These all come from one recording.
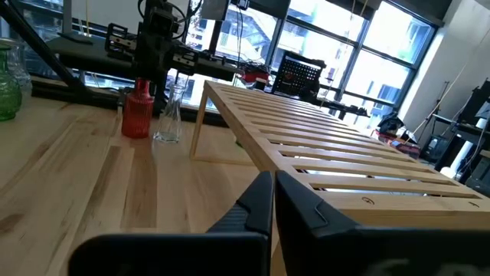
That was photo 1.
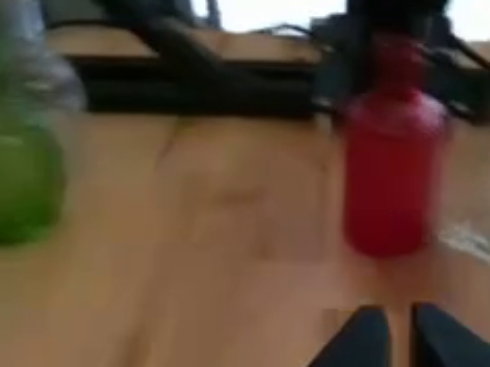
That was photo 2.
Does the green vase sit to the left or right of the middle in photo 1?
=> left
